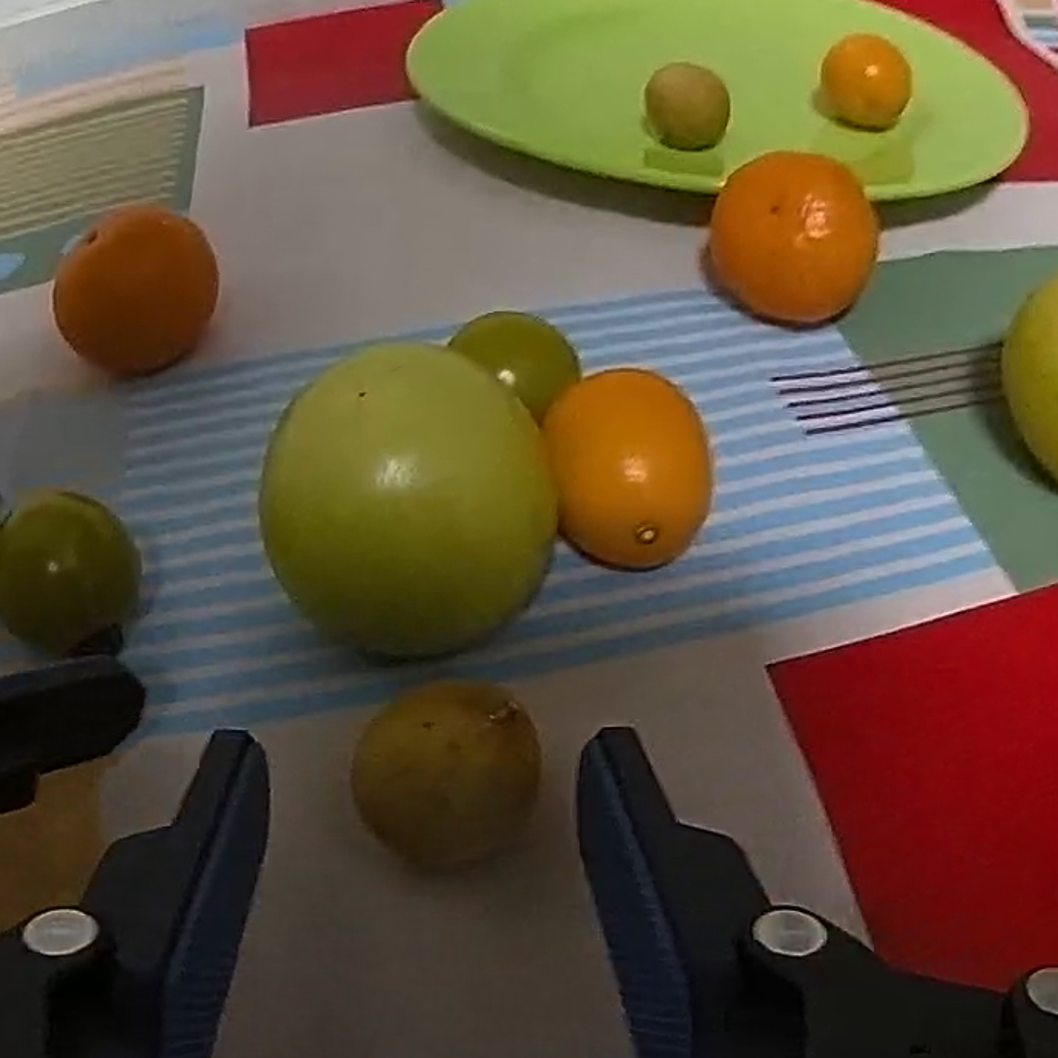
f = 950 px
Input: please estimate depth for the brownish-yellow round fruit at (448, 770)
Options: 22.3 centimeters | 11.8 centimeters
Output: 11.8 centimeters
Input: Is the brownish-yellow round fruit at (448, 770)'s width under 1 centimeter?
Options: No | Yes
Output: No
